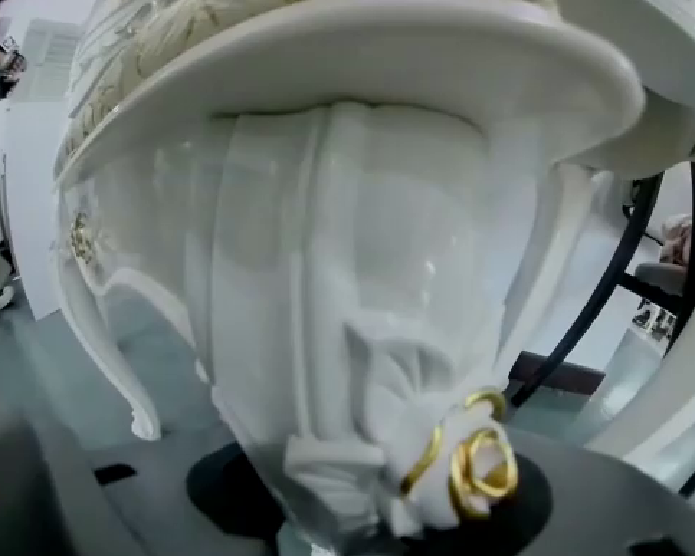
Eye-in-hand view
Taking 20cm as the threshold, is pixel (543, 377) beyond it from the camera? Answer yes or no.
yes

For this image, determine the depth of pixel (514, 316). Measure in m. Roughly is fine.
0.38

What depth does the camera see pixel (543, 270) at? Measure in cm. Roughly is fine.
33

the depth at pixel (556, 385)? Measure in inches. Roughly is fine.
16

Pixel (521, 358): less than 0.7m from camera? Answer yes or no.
yes

